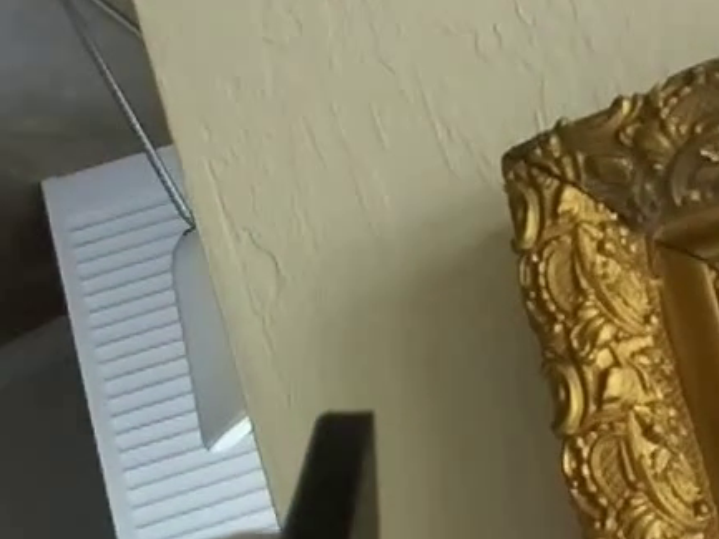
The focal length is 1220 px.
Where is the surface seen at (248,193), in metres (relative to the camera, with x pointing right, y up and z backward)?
(-0.042, 0.029, -0.473)

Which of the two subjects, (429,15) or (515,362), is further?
(429,15)

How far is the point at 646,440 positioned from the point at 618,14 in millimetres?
162

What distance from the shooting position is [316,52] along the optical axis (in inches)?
18.57

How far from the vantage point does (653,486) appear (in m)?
0.325

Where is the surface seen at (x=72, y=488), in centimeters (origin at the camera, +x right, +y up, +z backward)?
(-55.4, -42.9, -243.8)

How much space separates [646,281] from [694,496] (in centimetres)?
6.6

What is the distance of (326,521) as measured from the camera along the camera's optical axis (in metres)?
0.128

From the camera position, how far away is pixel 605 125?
361mm

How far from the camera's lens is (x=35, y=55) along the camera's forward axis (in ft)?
6.388

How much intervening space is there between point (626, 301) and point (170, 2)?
249 millimetres

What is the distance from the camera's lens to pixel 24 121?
208.5 centimetres

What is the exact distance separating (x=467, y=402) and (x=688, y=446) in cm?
9.2

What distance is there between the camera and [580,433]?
335 mm

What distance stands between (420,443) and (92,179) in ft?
6.247

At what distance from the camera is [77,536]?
2389 millimetres

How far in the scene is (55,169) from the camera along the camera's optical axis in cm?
221.6

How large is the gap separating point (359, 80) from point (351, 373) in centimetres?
11.1

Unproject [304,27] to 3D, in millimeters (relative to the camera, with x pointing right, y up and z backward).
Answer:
(-20, 93, -476)
